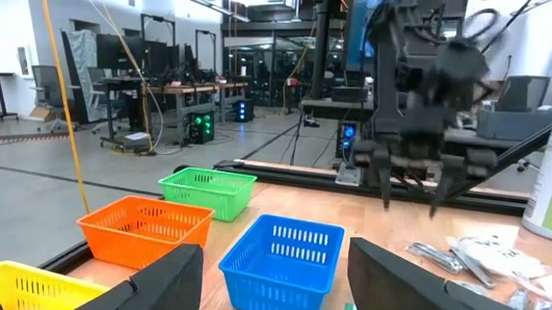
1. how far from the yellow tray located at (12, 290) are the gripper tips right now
0.343 m.
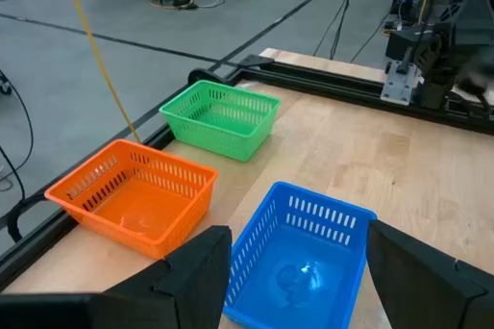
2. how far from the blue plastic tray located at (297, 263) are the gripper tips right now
0.234 m.
